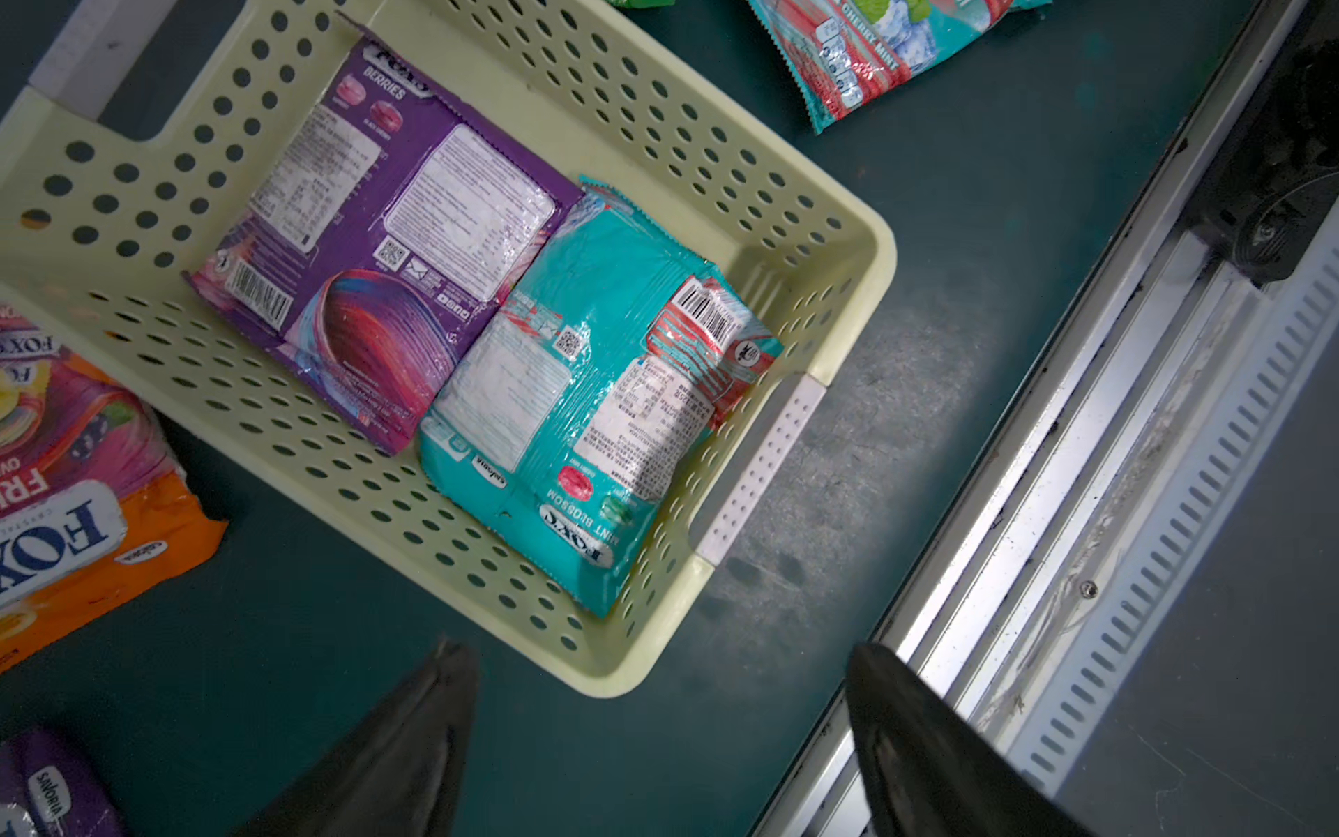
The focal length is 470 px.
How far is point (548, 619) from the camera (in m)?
0.193
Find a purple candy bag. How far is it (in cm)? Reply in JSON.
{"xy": [406, 210], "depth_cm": 22.3}
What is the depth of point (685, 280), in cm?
22.3
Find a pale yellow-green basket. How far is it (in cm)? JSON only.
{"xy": [560, 71], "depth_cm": 22.2}
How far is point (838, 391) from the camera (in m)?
0.267
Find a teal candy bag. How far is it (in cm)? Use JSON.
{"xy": [621, 353], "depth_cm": 22.3}
